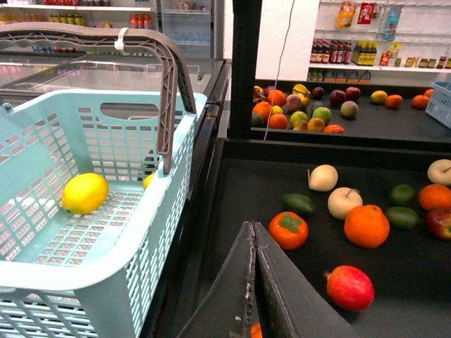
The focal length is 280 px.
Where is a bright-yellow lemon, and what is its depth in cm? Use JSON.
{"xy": [85, 193], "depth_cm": 46.4}
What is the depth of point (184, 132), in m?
0.320
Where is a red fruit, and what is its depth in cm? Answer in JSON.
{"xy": [350, 288], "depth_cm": 49.7}
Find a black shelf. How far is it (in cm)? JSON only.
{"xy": [232, 190], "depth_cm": 82.8}
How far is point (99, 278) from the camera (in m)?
0.165
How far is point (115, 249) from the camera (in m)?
0.184
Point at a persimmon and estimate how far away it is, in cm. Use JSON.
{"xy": [288, 230], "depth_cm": 61.9}
